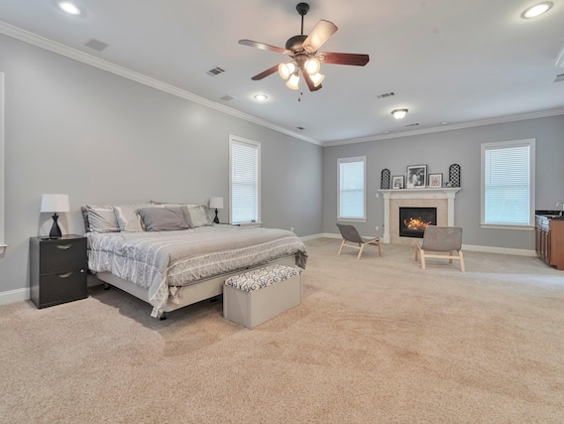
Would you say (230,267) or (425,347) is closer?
(425,347)

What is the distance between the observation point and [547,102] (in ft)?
16.0

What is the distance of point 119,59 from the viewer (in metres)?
3.70

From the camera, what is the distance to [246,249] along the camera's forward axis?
10.1 feet

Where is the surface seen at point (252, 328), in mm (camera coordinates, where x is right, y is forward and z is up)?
(-257, 2463, -1022)

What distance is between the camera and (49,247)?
10.0ft

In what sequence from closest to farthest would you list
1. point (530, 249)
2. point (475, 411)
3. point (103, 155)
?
point (475, 411) < point (103, 155) < point (530, 249)

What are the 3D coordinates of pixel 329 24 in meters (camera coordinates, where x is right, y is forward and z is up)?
(0.37, 2.14, 1.45)

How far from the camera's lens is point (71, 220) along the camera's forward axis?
3.60m

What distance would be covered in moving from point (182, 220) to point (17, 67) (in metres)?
2.44

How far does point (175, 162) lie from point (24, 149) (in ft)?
6.04

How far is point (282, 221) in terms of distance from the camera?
692 cm

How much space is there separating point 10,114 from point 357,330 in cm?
424

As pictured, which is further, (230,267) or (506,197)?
(506,197)

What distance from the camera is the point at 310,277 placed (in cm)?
408

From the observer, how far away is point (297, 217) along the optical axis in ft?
24.3

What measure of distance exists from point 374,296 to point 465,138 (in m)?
5.13

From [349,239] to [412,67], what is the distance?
10.7 ft

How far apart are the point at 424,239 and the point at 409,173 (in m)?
2.91

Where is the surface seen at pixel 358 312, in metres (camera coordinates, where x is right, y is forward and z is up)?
(0.78, 2.80, -1.02)

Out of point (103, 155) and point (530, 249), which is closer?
point (103, 155)

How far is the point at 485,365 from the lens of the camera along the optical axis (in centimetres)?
187

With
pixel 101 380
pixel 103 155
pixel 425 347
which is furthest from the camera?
pixel 103 155
